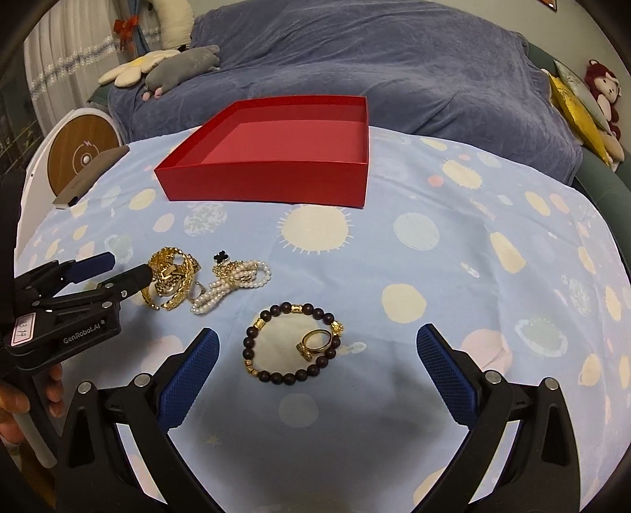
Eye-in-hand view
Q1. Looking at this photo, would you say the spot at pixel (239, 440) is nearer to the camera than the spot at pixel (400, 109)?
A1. yes

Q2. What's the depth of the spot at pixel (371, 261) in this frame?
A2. 0.195 metres

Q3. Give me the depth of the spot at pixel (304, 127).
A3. 0.362 metres

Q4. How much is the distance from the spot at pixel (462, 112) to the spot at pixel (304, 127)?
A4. 0.612 metres

